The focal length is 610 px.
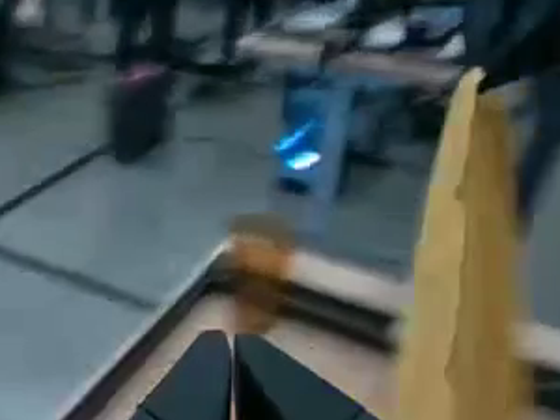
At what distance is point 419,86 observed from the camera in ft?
7.345

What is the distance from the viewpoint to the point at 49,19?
175.83 inches

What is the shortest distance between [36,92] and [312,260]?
3606 mm

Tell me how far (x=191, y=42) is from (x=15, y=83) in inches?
50.19

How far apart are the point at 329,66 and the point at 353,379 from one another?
1.625m

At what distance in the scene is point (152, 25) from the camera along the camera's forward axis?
406.3 centimetres

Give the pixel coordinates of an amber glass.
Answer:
(260, 262)

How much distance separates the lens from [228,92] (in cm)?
434.3

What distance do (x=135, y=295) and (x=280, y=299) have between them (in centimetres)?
149.8

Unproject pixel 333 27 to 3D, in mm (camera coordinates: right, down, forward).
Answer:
(193, -707, 2476)

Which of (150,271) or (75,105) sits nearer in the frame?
(150,271)

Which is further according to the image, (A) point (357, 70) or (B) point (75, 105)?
(B) point (75, 105)

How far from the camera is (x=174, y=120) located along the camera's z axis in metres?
3.801

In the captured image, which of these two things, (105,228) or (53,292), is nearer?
(53,292)

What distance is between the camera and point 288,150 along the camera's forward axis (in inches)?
125.19

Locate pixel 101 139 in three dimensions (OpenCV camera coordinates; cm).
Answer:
(-104.5, -41.7, 346.8)

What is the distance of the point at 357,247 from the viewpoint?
2713 millimetres

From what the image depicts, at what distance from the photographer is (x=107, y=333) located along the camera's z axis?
2.055 metres
